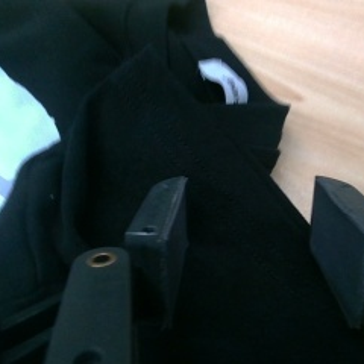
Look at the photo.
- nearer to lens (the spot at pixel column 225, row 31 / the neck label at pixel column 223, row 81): the neck label at pixel column 223, row 81
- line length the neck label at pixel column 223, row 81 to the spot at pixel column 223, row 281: 3.2 in
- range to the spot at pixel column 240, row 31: 6.8 in
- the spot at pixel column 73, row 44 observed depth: 5.8 in
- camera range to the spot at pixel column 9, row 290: 4.1 in
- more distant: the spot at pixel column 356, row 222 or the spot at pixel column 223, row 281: the spot at pixel column 223, row 281
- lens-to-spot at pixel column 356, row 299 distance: 2.8 in
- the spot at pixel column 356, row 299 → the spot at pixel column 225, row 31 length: 6.0 in
